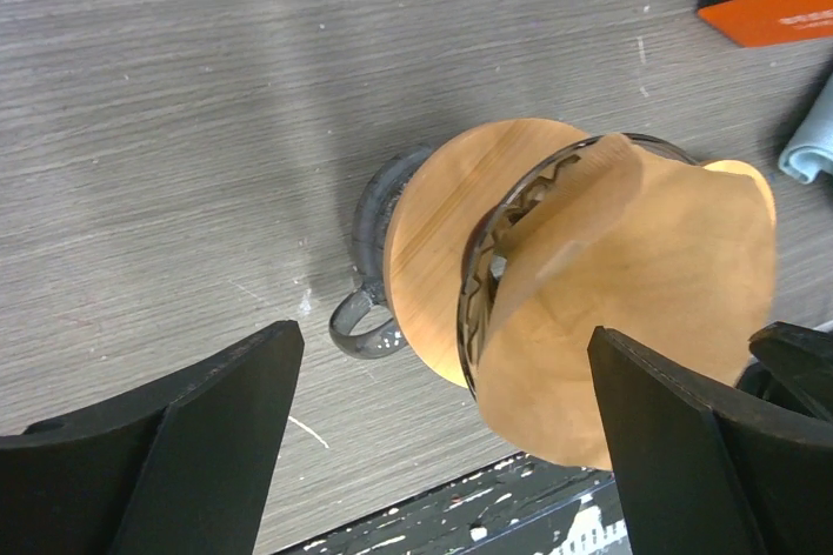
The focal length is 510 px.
The distance from the gripper fingertips to the orange box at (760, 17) is what? (in mm) Number only.
310
